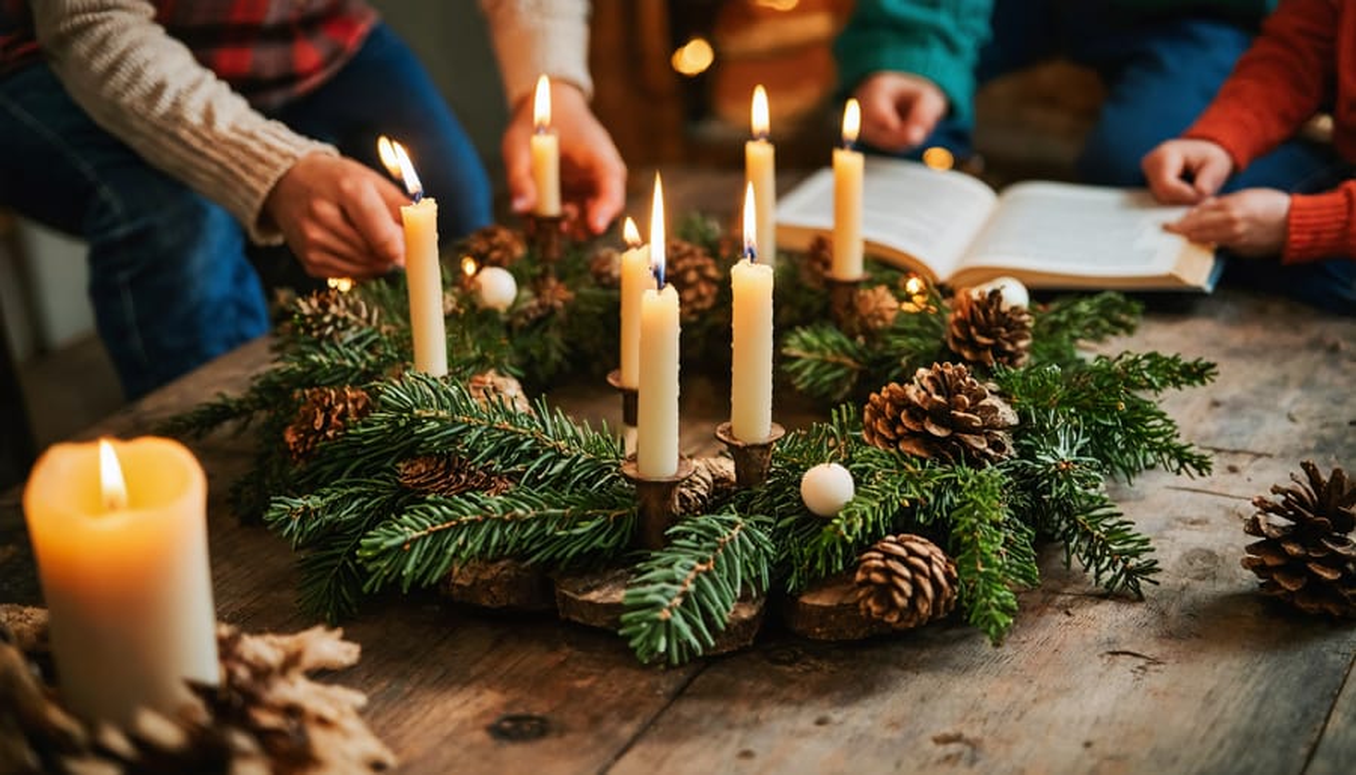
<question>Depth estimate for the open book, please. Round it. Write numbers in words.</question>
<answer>sixty-three inches</answer>
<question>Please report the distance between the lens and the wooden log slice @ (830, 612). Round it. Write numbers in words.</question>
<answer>forty-two inches</answer>
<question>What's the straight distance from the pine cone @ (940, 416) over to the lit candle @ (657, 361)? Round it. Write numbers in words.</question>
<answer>seven inches</answer>
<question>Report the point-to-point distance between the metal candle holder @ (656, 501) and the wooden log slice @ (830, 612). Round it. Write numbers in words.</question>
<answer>four inches</answer>
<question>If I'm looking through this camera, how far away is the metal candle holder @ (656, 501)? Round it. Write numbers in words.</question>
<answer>forty-two inches</answer>
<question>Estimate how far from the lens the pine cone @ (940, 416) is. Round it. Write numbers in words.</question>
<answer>forty-five inches</answer>
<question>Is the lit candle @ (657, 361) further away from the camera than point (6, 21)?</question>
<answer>no</answer>
